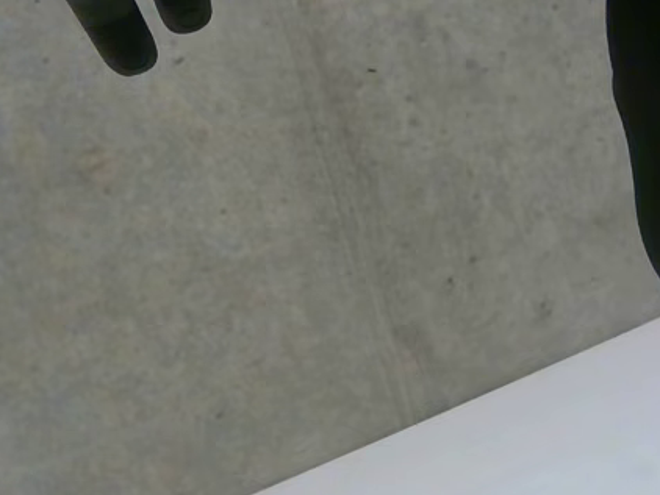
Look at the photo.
Operator: between the spot at pixel (x=66, y=353) and the spot at pixel (x=507, y=384) which is further from camera
Robot: the spot at pixel (x=507, y=384)
Operator: What's the distance from my viewpoint to the spot at pixel (x=294, y=186) in cm? Round it. Say it as you would aloud.
Robot: seventy centimetres
Operator: How much is the distance from the spot at pixel (x=455, y=334) to the spot at pixel (x=329, y=372) in cm? Round it. Say it as you would aloud.
Robot: sixteen centimetres
Operator: What depth would a depth sensor at the camera report for the spot at pixel (x=434, y=127) in cm? Round it. Say it as you would aloud.
Robot: seventy-three centimetres
